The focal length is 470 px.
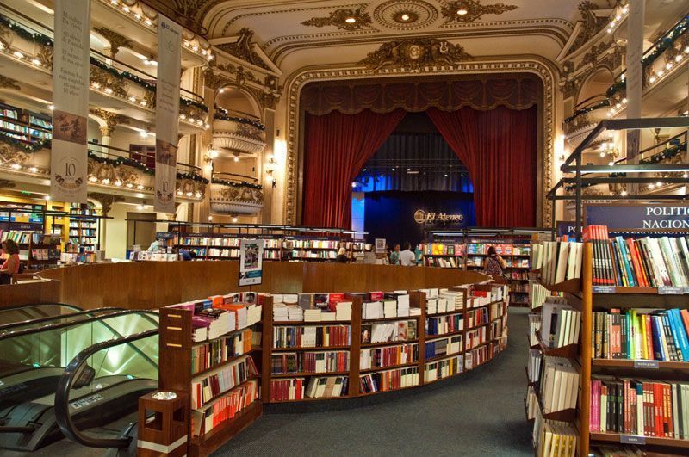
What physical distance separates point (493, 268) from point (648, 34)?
6397 millimetres

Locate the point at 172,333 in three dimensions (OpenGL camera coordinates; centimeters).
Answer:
(-127, -78, -348)

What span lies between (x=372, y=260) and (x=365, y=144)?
7.77 meters

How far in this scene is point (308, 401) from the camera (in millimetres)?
4637

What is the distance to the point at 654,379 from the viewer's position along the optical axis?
9.19 ft

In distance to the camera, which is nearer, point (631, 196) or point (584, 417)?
point (584, 417)

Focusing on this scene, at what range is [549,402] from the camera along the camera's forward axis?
285 centimetres

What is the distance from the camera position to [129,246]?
57.9ft

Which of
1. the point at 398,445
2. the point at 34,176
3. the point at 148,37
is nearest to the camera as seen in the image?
the point at 398,445

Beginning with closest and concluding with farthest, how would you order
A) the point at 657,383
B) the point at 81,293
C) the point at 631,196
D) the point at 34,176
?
the point at 657,383, the point at 631,196, the point at 81,293, the point at 34,176

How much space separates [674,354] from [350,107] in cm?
1582

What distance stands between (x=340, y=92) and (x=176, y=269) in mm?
10913

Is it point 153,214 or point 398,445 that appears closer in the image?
point 398,445

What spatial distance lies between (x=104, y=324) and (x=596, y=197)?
456 centimetres

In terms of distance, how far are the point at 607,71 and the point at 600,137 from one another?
80.1 inches

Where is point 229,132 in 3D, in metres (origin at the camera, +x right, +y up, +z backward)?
(-3.79, 3.18, -15.55)

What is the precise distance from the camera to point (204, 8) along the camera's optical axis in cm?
1448

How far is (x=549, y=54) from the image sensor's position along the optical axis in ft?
51.9

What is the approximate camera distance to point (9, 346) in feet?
11.4

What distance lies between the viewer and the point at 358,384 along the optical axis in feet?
15.8

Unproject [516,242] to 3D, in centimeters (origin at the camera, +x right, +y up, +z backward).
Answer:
(452, -36, -1244)

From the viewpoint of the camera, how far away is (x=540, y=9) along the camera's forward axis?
14.1m

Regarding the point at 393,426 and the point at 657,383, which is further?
the point at 393,426
